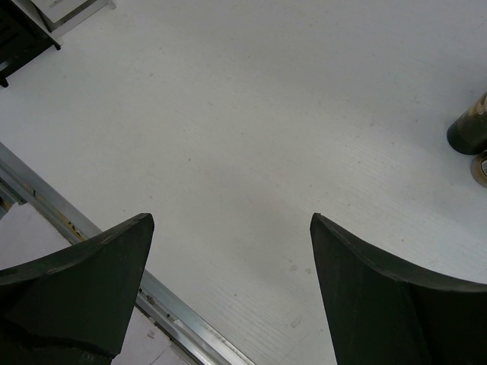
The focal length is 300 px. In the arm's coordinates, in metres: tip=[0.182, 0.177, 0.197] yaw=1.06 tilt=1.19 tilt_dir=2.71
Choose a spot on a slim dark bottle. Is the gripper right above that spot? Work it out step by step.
Slim dark bottle: at (467, 133)
Where the gripper would land: (270, 252)
Offset right in the image: about 0.200 m
Offset up in the image: about 0.111 m
Image right, in the arm's axes = (cos(yaw), sin(yaw)) = (cos(1.06), sin(1.06)) = (0.489, 0.872)
Image up, in the arm's axes = (-sin(yaw), cos(yaw)) = (-0.872, 0.489)
Move = offset right * image right + offset up * image up = 0.200 * (0.489, 0.872) + 0.111 * (-0.872, 0.489) = (0.001, 0.229) m
Goal = tip + move = (0.182, 0.177) + (0.001, 0.229) = (0.183, 0.406) m
Distance to move = sqrt(0.001^2 + 0.229^2) = 0.229 m
Lined up (within 0.02 m)? 0.229 >= 0.02, so no
